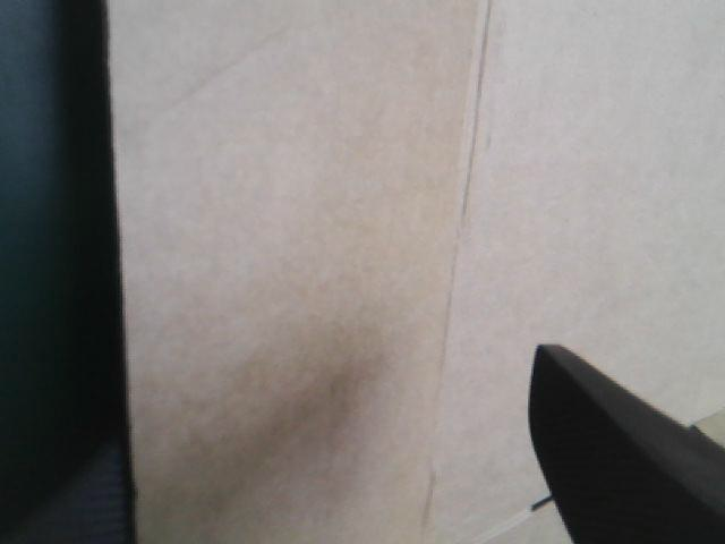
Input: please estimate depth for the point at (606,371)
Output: Its depth is about 23.3 cm.
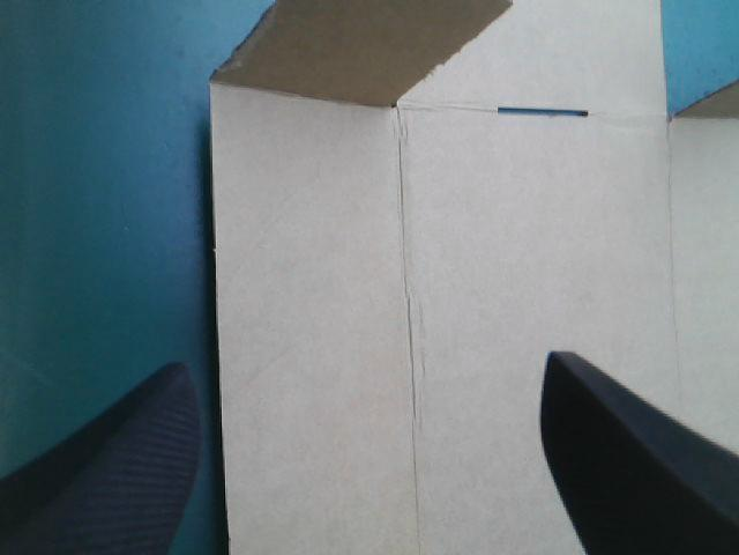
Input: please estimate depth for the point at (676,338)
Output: Its depth is about 36.4 cm.
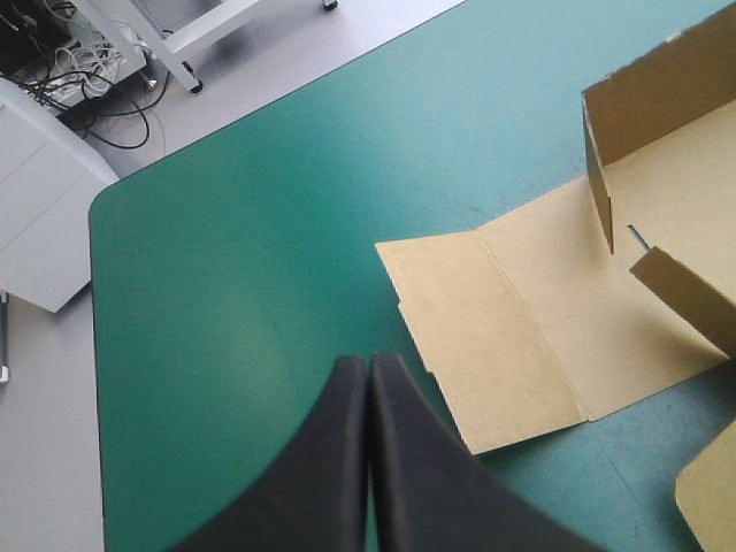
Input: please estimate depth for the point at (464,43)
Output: Its depth is about 61.3 cm.
